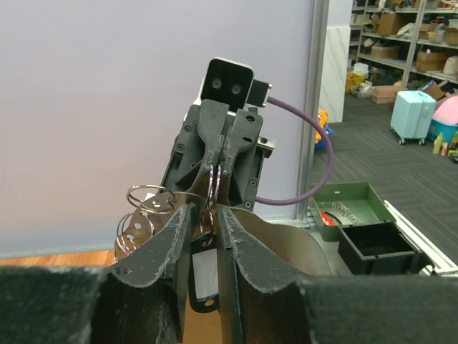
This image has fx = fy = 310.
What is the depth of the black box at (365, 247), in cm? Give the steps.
Actual span ≈ 16.8 cm
Endpoints: (338, 247), (412, 247)
Span in pixels = 412 − 338 = 74 px
Distance = focal length × actual span ÷ span in pixels = 310 × 16.8 ÷ 74 = 70.4 cm
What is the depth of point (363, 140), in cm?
338.4
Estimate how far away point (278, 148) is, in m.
0.82
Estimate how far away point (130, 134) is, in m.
0.78
